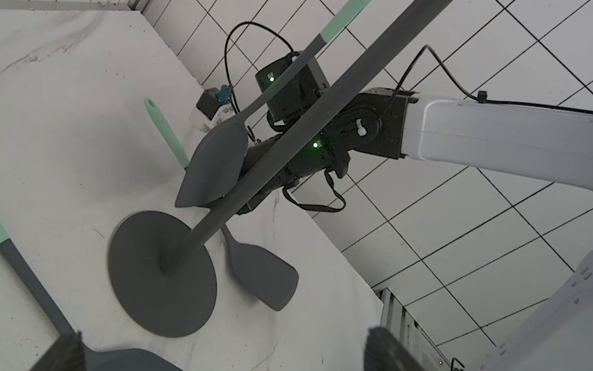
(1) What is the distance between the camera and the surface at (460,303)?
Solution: Somewhere near 76.4 cm.
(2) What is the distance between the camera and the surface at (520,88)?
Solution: Somewhere near 62.7 cm.
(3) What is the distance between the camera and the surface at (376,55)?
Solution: Somewhere near 30.6 cm.
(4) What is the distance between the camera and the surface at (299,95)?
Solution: Somewhere near 42.6 cm.
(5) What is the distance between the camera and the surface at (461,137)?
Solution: Somewhere near 39.0 cm.
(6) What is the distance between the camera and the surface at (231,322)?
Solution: Somewhere near 48.5 cm.
